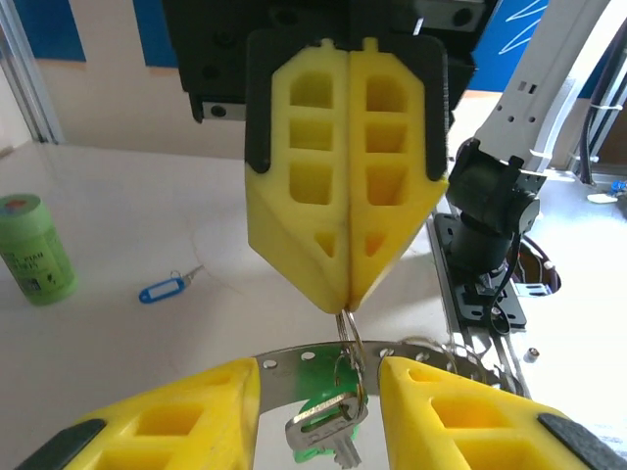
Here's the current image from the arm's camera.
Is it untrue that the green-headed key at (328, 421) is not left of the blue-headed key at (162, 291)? no
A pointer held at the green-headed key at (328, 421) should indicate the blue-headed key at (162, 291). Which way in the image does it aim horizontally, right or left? left
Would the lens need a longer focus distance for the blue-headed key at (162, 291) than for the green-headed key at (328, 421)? yes
